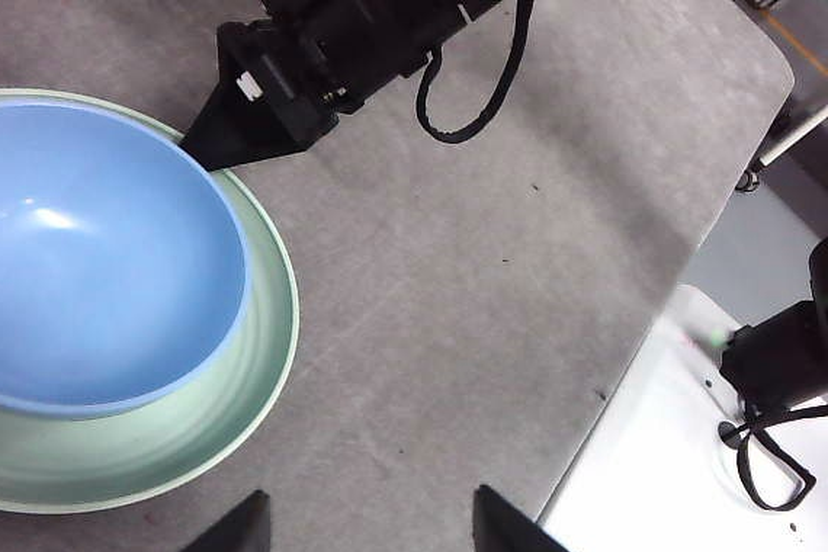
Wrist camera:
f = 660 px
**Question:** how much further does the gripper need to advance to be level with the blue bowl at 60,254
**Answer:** 18.1 cm.

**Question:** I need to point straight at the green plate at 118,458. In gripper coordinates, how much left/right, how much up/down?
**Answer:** Left 10.5 cm, down 6.4 cm.

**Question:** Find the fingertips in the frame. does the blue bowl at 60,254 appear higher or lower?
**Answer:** Higher.

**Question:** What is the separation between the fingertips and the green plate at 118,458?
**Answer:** 17.9 cm.

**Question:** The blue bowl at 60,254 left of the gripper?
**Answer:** Yes.

